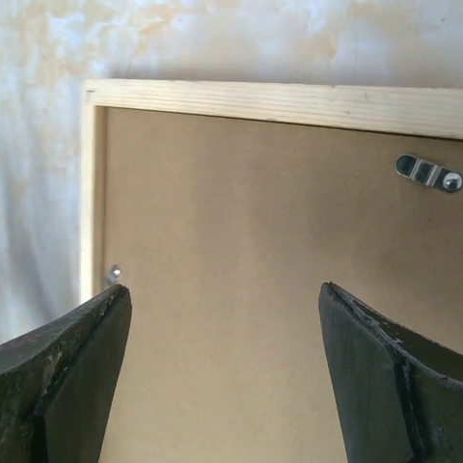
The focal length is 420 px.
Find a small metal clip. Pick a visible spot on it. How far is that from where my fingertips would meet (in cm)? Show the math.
Where the fingertips would meet: pixel (224, 292), depth ~ 14.9 cm
Small metal clip: pixel (421, 171), depth ~ 15.0 cm
Ahead = object depth - fingertip depth = 15.0 - 14.9 = 0.1 cm
Right of the fingertips ~ 7.1 cm
Down from the fingertips ~ -4.3 cm
Total distance = sqrt(ahead**2 + right**2 + down**2) = sqrt(0.1**2 + 7.1**2 + (-4.3)**2) = 8.3 cm
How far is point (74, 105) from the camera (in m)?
0.288
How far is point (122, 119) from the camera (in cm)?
25.2
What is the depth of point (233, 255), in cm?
21.8
